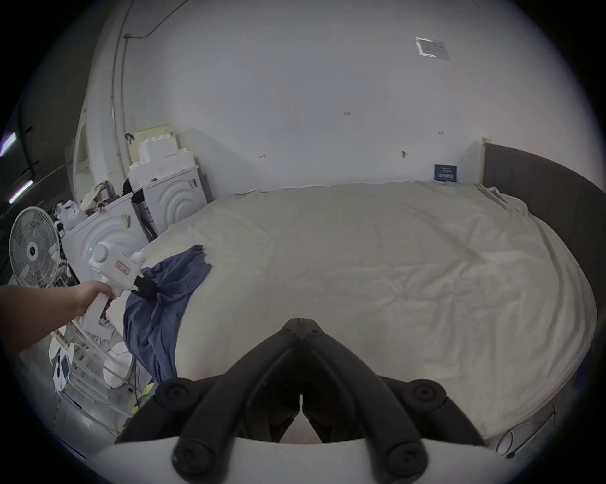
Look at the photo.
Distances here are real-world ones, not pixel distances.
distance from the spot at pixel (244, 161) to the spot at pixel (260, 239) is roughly 98.0 cm
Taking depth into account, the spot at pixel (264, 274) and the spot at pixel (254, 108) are 123.4 cm apart.
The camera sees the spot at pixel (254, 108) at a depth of 102.9 cm.
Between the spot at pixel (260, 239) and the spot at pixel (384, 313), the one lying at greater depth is the spot at pixel (260, 239).
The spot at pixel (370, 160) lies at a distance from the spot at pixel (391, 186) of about 27.4 cm.
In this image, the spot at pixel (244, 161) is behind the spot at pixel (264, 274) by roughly 84.2 cm.
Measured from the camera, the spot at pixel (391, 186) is 87.5 cm away.
